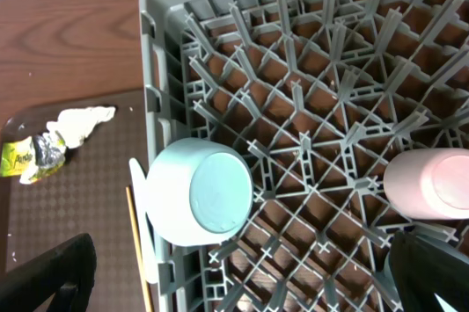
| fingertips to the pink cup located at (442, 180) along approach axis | 13 centimetres. |
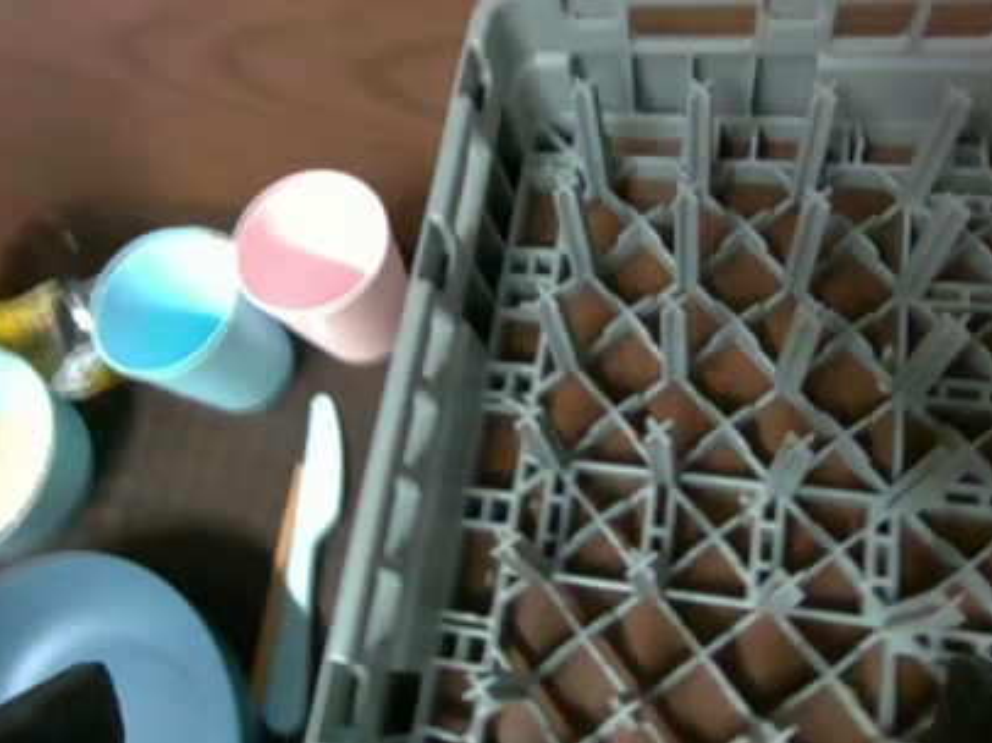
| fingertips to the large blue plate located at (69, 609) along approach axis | 26 centimetres. |
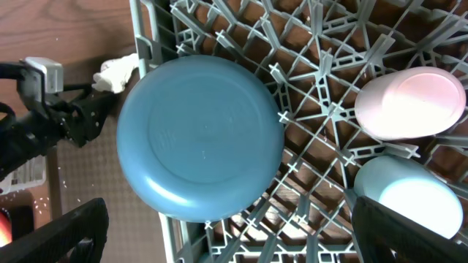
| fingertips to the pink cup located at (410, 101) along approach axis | 12 centimetres. |
